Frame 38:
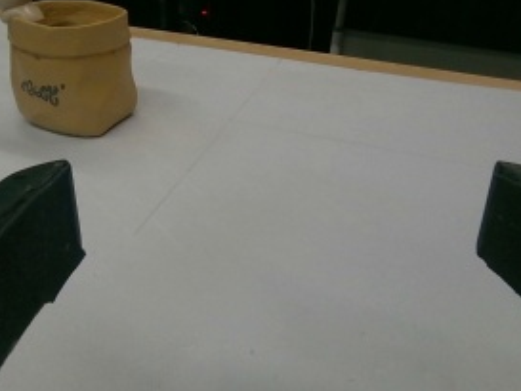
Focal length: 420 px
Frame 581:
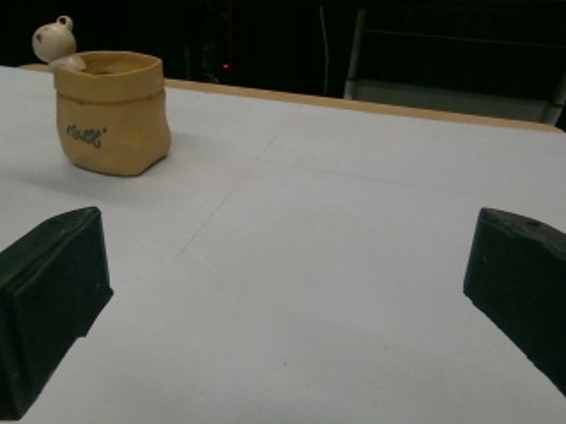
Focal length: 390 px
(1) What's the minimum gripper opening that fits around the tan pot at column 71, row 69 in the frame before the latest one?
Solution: roughly 79 mm
